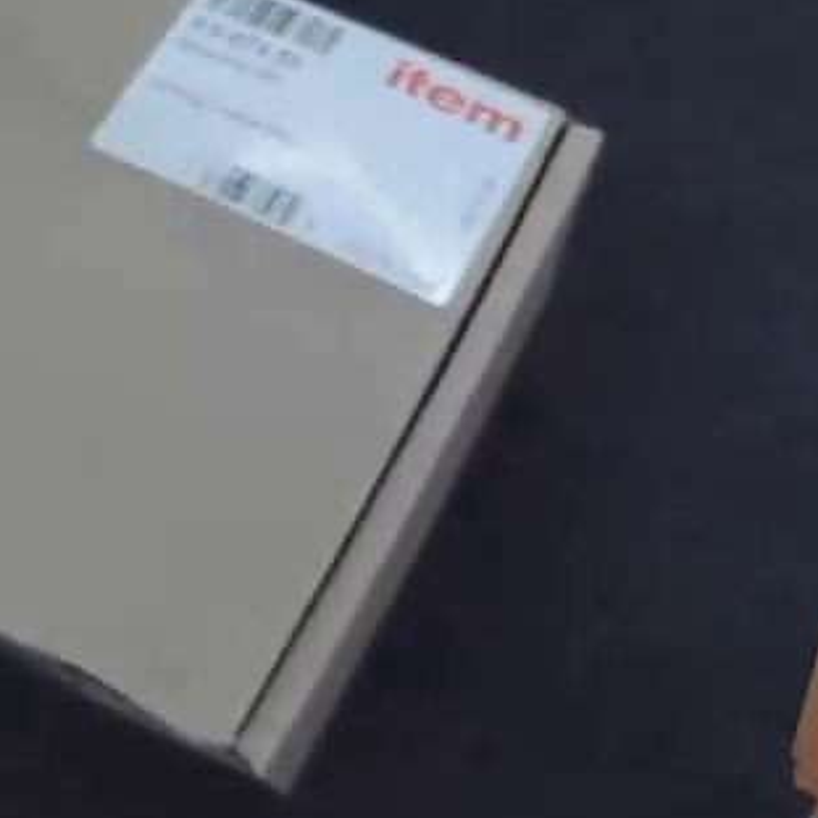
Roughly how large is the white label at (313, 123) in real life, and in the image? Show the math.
Real span ~ 6.8 cm
Opposite edges: (154, 50), (500, 210)
Span in the image = sqrt((500 - 154)**2 + (210 - 50)**2) = 381 px
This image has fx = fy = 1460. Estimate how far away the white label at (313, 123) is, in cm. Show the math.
Depth = focal length * real span / span in the image = 1460 * 6.8 / 381 = 26.1 cm
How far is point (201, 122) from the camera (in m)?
0.245
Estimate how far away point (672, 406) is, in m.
0.327
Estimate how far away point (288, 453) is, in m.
0.224
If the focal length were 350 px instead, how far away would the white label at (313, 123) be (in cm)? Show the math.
Depth = focal length * real span / span in the image = 350 * 6.8 / 381 = 6.2 cm
